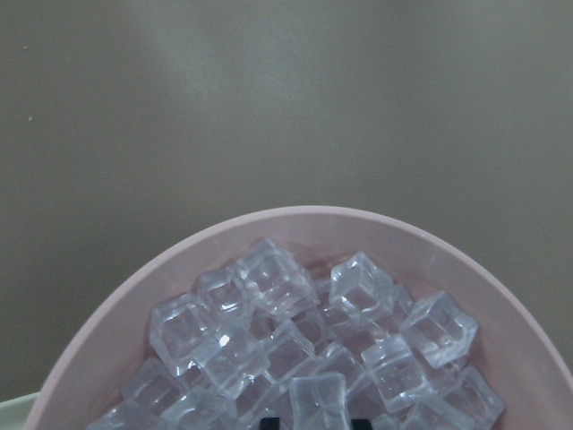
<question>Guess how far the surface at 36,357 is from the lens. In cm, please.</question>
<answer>around 22 cm</answer>
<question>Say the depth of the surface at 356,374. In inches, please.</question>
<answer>around 7 in</answer>
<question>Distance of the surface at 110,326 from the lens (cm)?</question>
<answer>around 14 cm</answer>
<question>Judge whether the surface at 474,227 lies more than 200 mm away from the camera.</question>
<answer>yep</answer>
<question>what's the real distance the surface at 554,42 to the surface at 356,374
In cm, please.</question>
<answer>around 38 cm</answer>
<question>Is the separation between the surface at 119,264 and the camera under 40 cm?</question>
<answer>yep</answer>
